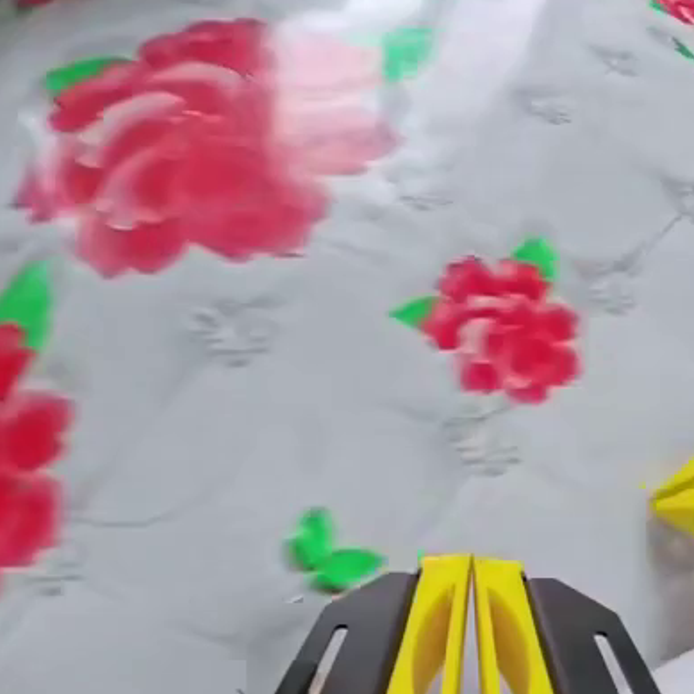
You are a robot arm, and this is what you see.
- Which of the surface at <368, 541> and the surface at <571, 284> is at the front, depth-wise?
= surface at <368, 541>
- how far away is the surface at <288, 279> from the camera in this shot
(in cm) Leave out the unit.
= 20.9
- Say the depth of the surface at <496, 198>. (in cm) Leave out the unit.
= 23.7
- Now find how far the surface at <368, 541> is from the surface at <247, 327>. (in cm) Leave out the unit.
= 9.3
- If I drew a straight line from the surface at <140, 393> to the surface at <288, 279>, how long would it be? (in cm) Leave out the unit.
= 7.0
